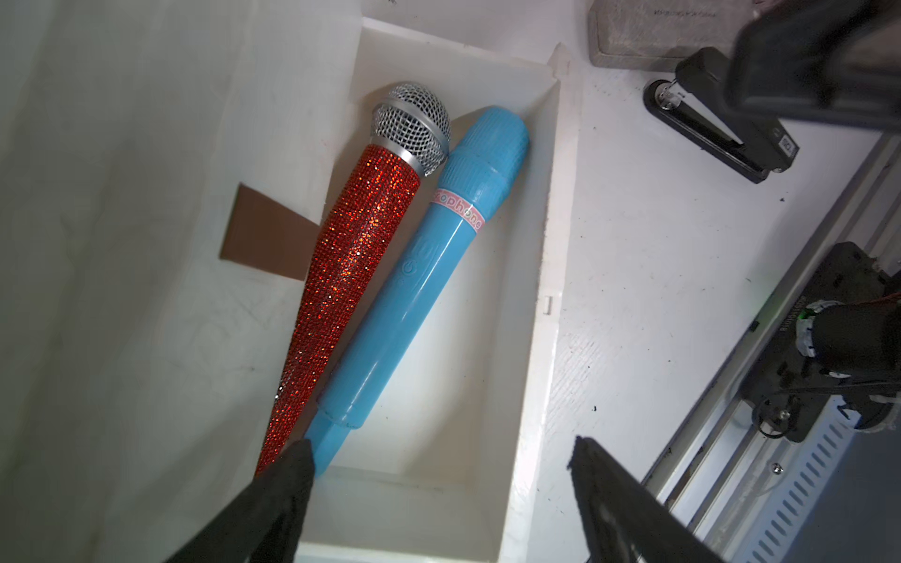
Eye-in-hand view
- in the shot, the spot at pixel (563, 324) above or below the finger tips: above
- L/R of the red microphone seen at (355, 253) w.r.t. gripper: left
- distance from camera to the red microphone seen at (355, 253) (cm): 18
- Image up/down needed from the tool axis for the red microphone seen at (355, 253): up
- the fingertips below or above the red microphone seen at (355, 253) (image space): below
